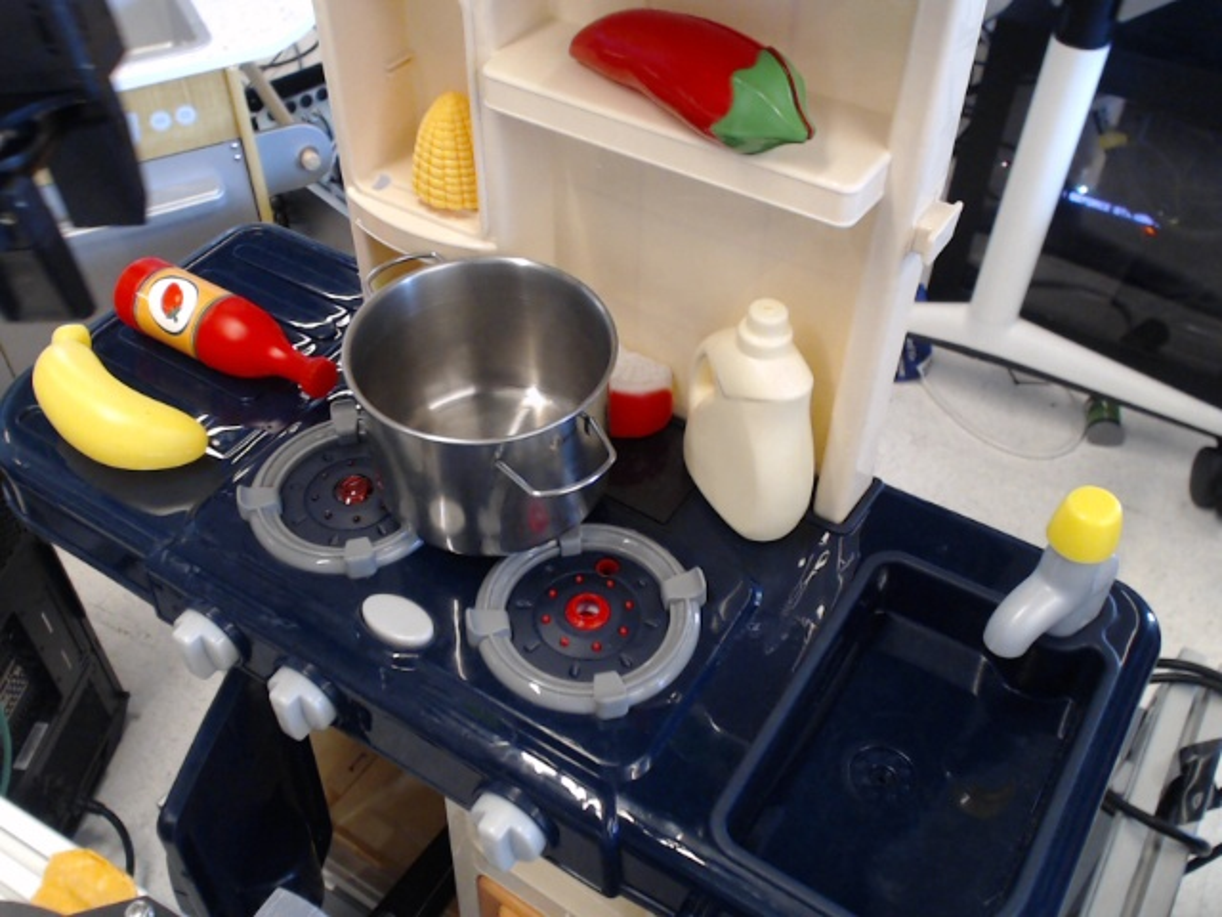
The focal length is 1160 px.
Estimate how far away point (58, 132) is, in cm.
34.4
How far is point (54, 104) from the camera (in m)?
0.305
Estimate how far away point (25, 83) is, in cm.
30.4
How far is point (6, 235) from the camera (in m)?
0.311
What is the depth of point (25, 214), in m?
0.310
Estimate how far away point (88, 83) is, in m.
0.305
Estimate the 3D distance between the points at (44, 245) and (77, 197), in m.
0.064
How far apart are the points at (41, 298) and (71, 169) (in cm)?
5.4
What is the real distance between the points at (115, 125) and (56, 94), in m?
0.055
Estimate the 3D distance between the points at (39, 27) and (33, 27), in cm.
0.1
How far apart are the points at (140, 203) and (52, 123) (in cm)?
4.0
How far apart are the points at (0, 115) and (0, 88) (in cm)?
1.2
